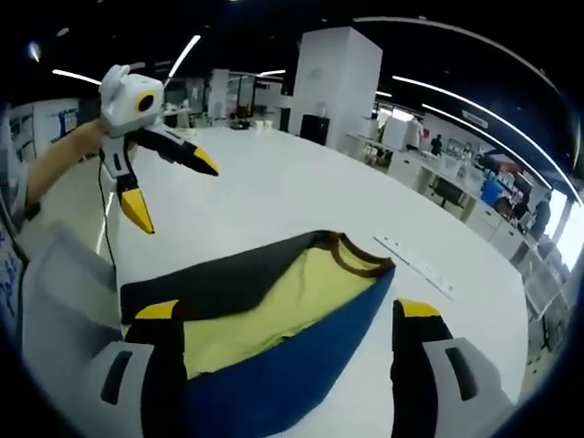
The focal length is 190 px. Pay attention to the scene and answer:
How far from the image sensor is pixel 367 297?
28.3 centimetres

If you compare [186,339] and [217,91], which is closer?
[186,339]

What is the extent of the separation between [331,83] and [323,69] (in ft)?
1.03

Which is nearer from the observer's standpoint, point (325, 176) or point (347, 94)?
point (325, 176)

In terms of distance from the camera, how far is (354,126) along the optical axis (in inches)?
109.25

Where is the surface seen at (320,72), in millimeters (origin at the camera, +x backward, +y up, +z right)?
(-2360, 2305, 506)

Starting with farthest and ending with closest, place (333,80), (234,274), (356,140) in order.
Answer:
(356,140) → (333,80) → (234,274)

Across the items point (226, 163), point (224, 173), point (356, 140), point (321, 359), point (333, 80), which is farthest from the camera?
point (356, 140)

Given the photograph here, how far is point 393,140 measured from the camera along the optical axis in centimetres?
200.4

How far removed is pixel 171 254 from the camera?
327 millimetres

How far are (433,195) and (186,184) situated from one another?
3180mm

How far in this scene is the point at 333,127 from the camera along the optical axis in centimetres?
260.6

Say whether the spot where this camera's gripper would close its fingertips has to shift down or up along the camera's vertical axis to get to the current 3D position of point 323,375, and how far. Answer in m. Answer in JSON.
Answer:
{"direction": "down", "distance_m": 0.136}

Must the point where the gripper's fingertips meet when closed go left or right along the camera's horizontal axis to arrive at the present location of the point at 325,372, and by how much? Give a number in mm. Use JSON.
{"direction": "right", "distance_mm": 34}

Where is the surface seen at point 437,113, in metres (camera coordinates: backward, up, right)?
(-4.451, 3.690, 5.191)

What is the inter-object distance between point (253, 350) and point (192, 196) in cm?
45.4

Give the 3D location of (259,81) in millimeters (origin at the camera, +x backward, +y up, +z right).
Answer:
(-5497, 4851, -1015)

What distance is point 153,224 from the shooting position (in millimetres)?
389

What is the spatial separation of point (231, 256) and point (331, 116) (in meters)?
2.81

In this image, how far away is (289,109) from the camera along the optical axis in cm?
325.9

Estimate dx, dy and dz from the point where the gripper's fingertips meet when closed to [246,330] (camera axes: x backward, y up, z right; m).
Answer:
(-0.106, -0.100, -0.069)

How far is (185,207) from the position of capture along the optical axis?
1.526ft

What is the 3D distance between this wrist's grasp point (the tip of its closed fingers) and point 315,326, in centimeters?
14.5

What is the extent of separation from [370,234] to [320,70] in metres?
3.04

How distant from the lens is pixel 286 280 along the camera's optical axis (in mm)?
323

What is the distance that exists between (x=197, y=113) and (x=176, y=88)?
1.27m

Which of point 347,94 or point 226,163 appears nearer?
point 226,163
